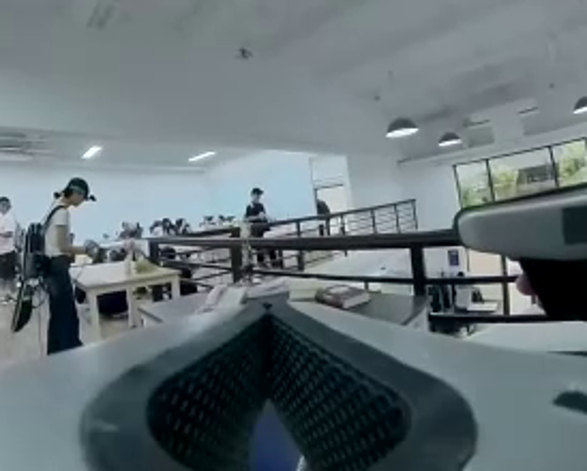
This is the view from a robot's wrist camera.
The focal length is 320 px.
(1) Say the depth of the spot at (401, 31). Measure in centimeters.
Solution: 395.6 cm
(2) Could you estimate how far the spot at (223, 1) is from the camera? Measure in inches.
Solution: 116.7 in
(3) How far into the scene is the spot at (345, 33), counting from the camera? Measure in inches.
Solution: 154.9 in
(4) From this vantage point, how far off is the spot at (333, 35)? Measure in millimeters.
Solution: 3964 mm
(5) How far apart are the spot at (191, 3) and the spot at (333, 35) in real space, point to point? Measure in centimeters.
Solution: 207.4 cm
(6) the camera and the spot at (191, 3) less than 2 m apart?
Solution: no
